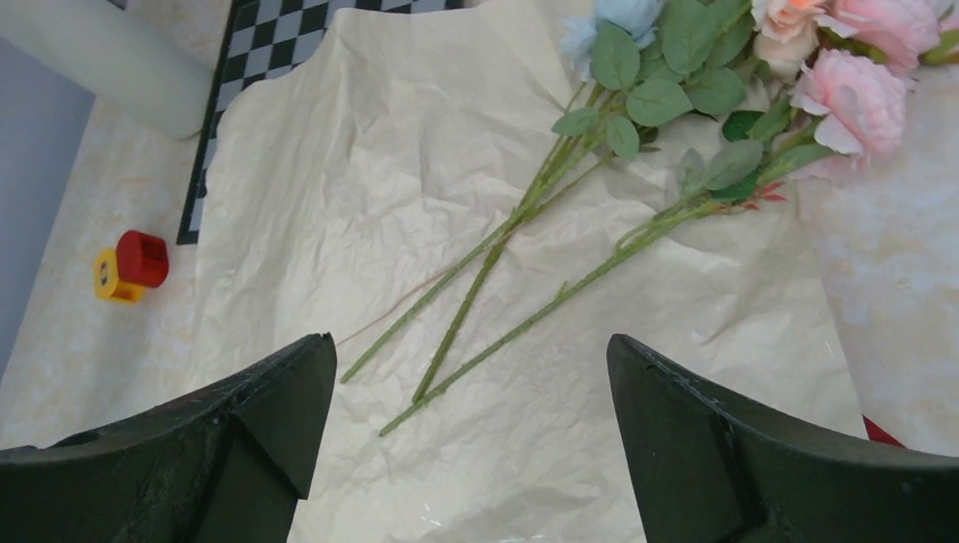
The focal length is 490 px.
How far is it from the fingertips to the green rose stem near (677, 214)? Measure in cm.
The fingertips are 21.7 centimetres from the green rose stem near (677, 214).

